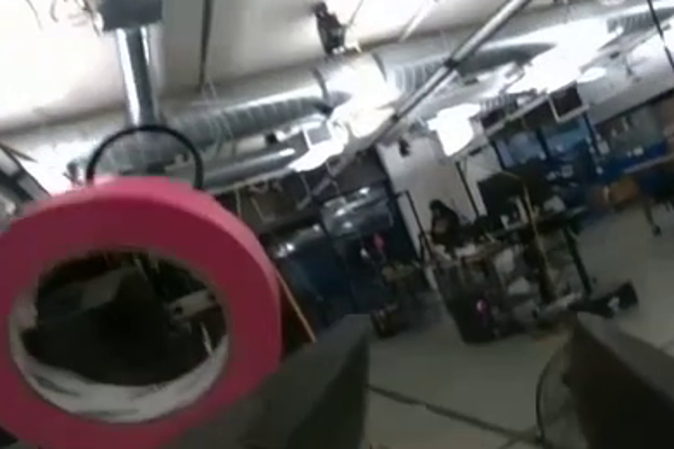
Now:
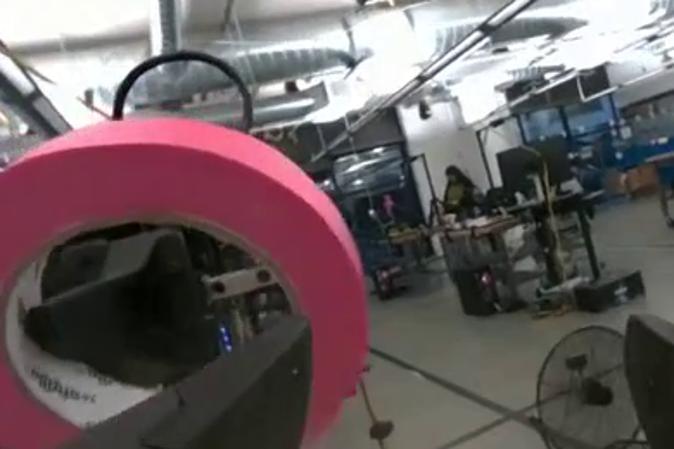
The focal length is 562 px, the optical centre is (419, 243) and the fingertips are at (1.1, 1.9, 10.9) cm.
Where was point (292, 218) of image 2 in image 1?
[225, 248]
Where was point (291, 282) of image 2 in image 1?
[226, 300]
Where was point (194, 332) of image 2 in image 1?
[163, 345]
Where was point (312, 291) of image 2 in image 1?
[243, 306]
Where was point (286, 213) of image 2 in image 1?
[219, 244]
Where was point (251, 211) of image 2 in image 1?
[192, 245]
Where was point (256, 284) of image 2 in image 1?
[206, 304]
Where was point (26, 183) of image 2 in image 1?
[19, 236]
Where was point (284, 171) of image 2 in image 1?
[215, 211]
